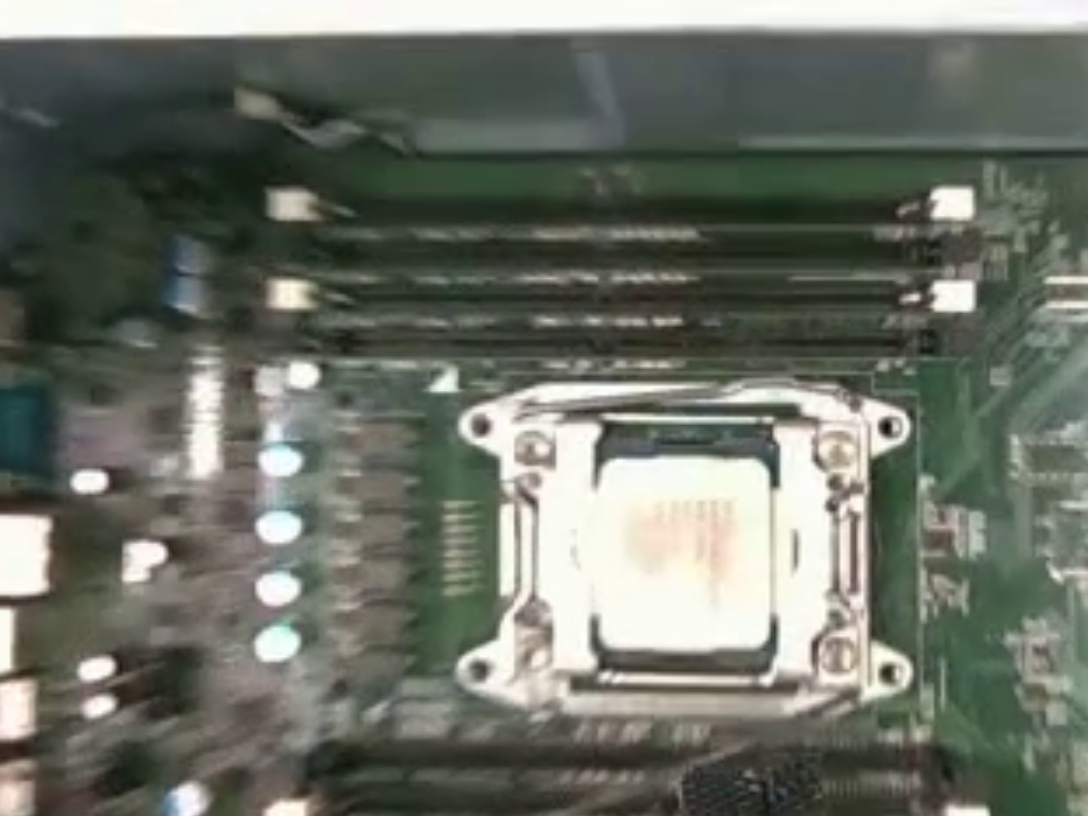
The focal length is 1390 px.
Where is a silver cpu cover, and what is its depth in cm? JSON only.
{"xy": [687, 520], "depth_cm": 31.2}
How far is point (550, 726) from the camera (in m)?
0.316
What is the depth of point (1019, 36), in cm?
18.1
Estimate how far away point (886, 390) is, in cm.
32.1
